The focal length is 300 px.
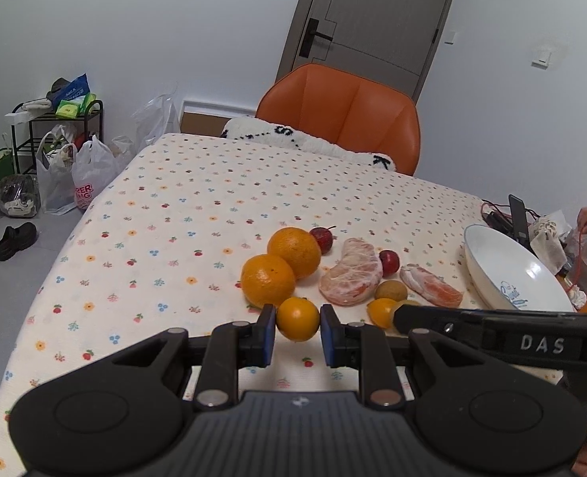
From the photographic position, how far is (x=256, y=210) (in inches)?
12.43

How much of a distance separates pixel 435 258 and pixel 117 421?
1.170ft

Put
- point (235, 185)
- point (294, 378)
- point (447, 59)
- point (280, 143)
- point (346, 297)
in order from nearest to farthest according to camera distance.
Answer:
1. point (294, 378)
2. point (346, 297)
3. point (235, 185)
4. point (280, 143)
5. point (447, 59)

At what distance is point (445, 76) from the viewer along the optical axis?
1.361 metres

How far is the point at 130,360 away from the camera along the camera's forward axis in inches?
2.98

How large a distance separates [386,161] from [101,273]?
0.718 m

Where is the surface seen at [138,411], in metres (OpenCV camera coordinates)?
(-0.034, 0.037, 0.049)

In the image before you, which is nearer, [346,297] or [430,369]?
[430,369]

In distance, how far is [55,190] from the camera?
1.133m

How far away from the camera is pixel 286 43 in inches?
53.56

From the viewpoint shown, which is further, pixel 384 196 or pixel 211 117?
pixel 211 117

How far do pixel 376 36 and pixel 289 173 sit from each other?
4.986 ft

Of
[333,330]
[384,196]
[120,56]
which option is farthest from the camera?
[120,56]

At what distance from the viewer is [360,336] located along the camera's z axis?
3.88 inches

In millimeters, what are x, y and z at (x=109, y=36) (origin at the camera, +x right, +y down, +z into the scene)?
(-1043, -1139, 1127)

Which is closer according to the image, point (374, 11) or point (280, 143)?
point (280, 143)

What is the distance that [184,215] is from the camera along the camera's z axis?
0.905 ft

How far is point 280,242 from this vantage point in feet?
0.741

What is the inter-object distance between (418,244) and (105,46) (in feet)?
6.022

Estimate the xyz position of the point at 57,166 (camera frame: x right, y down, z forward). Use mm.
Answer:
(-1152, -352, 1070)

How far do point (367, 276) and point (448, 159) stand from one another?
142.7cm

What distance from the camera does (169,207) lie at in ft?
0.922

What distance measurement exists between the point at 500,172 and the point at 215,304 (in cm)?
130.6
